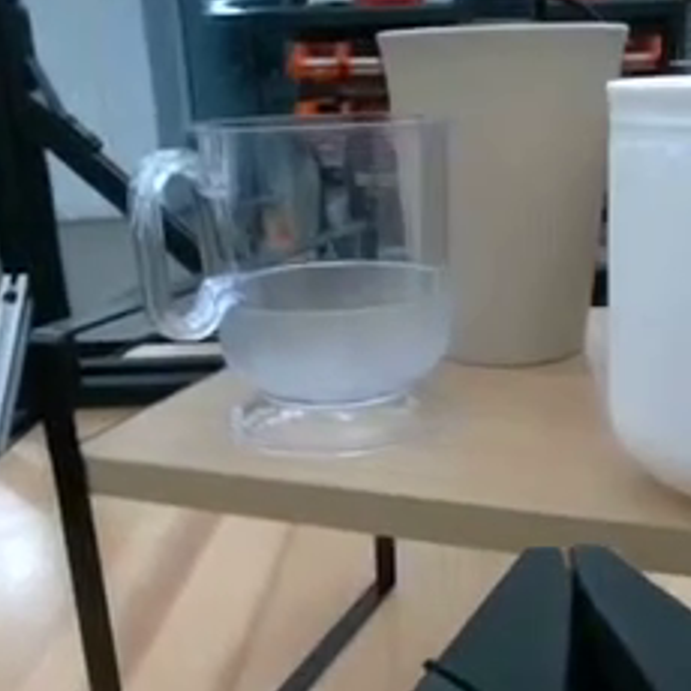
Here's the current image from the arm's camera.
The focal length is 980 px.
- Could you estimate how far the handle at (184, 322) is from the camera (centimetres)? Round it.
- 24 centimetres.
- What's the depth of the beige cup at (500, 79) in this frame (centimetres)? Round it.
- 29 centimetres.
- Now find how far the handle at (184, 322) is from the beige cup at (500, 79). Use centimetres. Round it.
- 12 centimetres.
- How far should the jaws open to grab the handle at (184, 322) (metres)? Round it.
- 0.02 metres.
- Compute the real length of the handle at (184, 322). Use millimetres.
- 45 millimetres.
